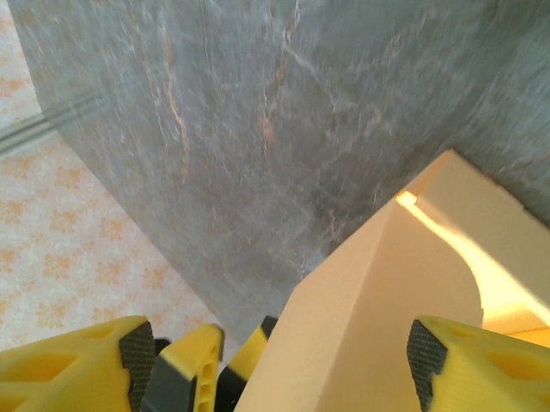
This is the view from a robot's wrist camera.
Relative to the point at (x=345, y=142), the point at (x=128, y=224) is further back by 0.548 m.
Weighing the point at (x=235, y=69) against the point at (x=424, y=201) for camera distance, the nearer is the point at (x=424, y=201).
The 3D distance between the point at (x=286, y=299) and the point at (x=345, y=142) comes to 0.244 m.
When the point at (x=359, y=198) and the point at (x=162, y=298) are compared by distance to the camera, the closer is the point at (x=359, y=198).
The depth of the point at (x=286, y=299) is 0.384 m.
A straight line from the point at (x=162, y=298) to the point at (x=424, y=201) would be 0.707 m long.
